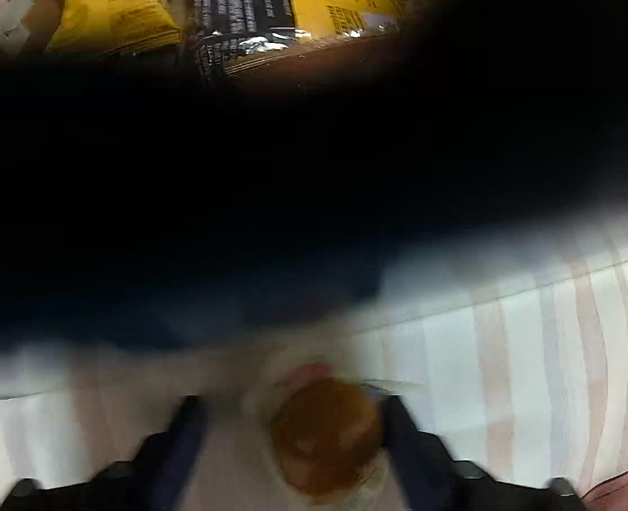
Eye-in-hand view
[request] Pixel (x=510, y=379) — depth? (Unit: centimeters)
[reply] The camera is 10.4 centimeters from pixel (x=510, y=379).
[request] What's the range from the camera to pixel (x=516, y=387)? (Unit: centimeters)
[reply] The depth is 10.3 centimeters.
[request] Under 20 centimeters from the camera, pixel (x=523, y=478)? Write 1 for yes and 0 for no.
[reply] 1
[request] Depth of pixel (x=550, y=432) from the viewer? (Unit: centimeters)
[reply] I'd say 9.9 centimeters.
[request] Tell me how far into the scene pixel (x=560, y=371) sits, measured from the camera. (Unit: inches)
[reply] 4.1 inches or so.
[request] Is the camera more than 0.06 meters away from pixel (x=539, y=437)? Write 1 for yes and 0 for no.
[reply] 1
